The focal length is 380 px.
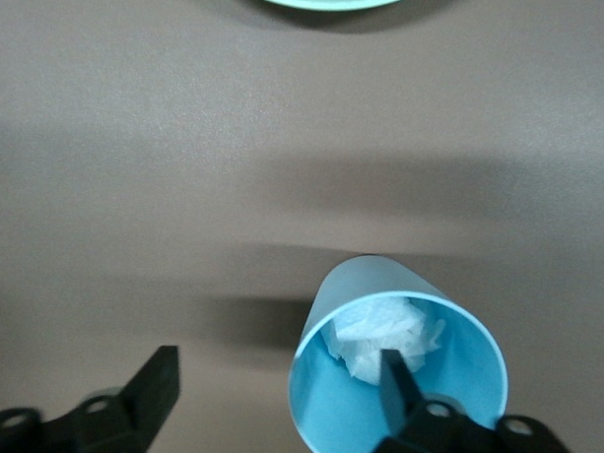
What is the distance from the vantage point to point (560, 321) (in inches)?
8.29

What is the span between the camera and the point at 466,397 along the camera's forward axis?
0.149m

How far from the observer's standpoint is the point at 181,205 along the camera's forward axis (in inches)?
8.21

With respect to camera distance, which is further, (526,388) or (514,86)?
(526,388)

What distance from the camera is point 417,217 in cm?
20.3

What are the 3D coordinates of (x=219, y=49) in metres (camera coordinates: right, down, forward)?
(-0.042, -0.089, 0.192)

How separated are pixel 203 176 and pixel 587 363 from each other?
0.240m

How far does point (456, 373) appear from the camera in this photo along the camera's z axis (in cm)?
15.9

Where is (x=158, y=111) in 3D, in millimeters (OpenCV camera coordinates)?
(-75, -60, 199)

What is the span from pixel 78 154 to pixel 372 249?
168mm

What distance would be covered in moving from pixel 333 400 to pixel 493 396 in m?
0.066

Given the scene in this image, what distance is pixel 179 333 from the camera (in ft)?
0.733

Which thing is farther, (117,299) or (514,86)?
(117,299)

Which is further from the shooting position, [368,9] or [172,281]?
[172,281]

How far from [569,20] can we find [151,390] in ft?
0.791

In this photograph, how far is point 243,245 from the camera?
0.211 metres

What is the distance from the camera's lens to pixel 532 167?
0.195m
